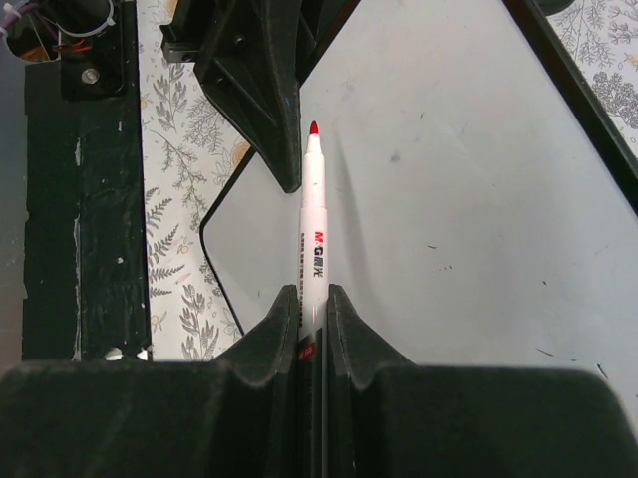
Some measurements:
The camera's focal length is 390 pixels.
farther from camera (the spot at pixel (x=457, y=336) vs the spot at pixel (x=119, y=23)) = the spot at pixel (x=119, y=23)
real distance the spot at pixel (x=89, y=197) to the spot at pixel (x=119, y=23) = 21 centimeters
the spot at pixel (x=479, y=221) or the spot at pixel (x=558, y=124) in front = the spot at pixel (x=558, y=124)
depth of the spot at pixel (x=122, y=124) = 43 centimeters
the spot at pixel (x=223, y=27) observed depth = 18 centimeters
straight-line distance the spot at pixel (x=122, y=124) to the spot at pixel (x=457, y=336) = 42 centimeters
